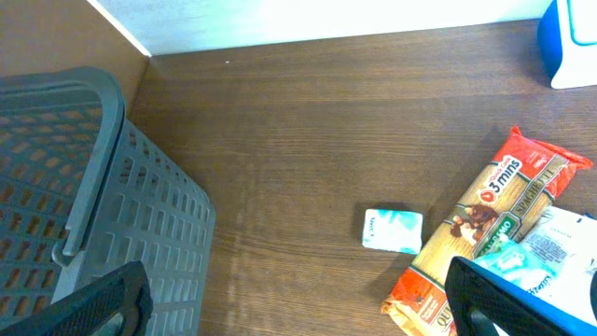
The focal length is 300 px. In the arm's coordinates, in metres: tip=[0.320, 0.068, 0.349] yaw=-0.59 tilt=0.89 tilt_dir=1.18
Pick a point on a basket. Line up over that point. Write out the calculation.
Basket: pixel (84, 187)
Going straight down, the gripper lands at: (361, 295)
Offset right in the image: about -0.188 m
Offset up in the image: about 0.071 m
Image right, in the arm's axes = (cos(yaw), sin(yaw)) = (cos(-0.59), sin(-0.59)) = (0.831, -0.556)
Image up, in the arm's axes = (-sin(yaw), cos(yaw)) = (0.556, 0.831)
Move = offset right * image right + offset up * image up = -0.188 * (0.831, -0.556) + 0.071 * (0.556, 0.831) = (-0.117, 0.164) m
Goal = tip + move = (0.320, 0.068) + (-0.117, 0.164) = (0.203, 0.232) m
Distance to move = sqrt((-0.117)^2 + 0.164^2) = 0.201 m
Lined up to begin with (within 0.02 m)? 0.201 >= 0.02, so no
